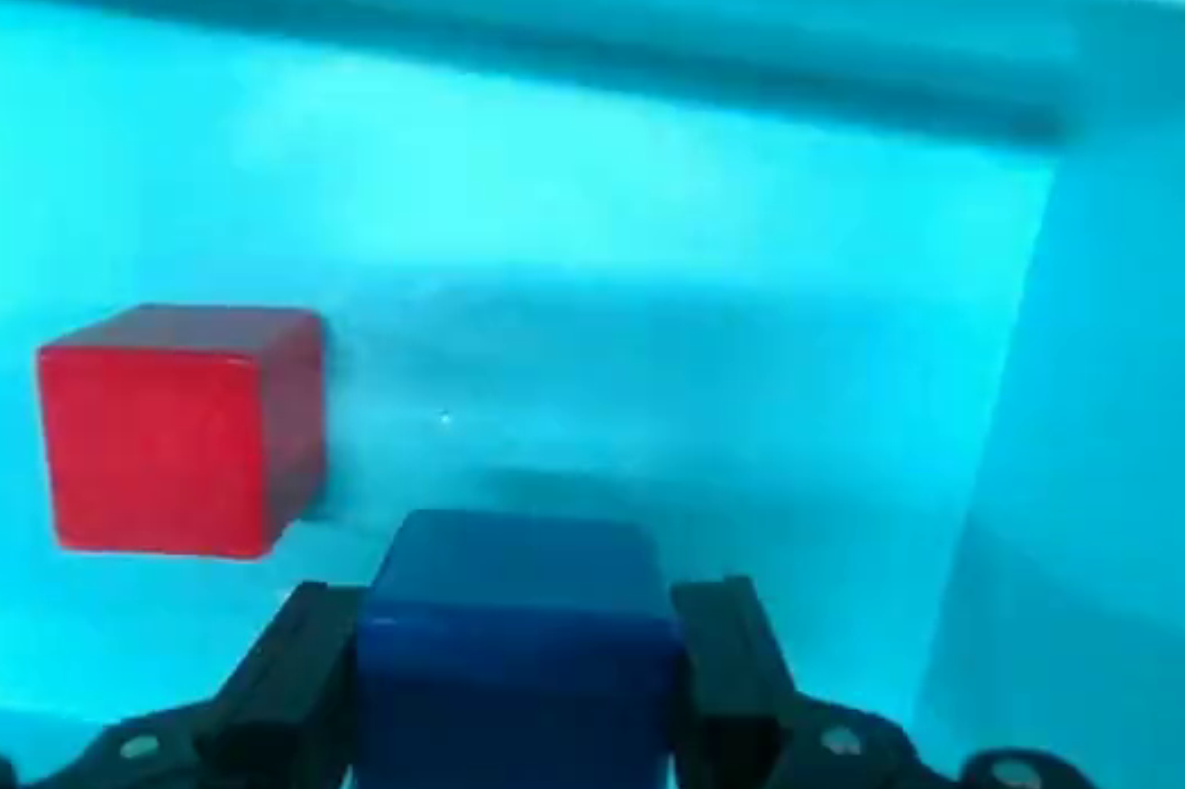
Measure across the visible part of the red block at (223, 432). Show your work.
True size ≈ 6.5 cm
Opposite edges: (42, 432), (324, 432)
Size in the image = 324 - 42 = 282 px
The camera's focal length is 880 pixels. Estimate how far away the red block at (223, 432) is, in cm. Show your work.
Depth = focal length * true size / size in the image = 880 * 6.5 / 282 = 20.3 cm
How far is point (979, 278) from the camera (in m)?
0.235
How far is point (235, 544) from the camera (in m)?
0.195
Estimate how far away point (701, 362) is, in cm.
24.0
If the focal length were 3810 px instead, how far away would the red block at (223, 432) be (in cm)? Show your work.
Depth = focal length * true size / size in the image = 3810 * 6.5 / 282 = 87.8 cm
